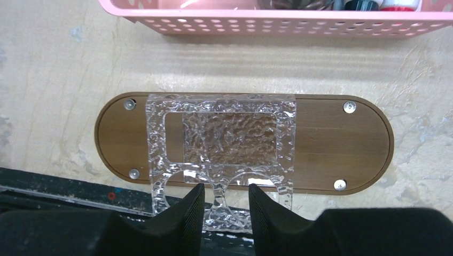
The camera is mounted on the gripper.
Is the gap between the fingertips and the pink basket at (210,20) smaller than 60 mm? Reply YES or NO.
NO
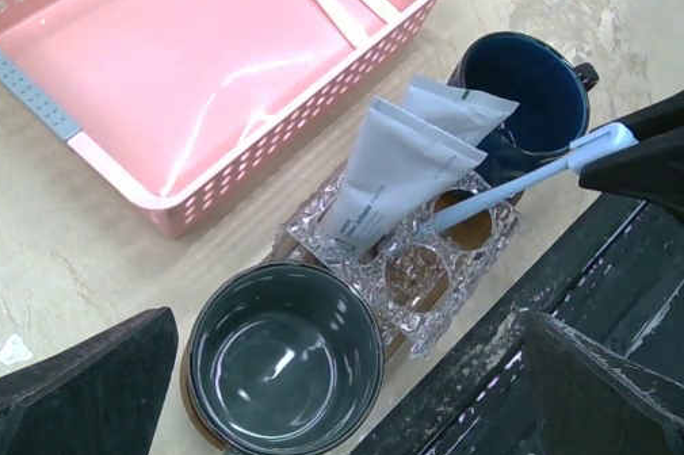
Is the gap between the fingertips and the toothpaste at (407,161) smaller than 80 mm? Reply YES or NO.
NO
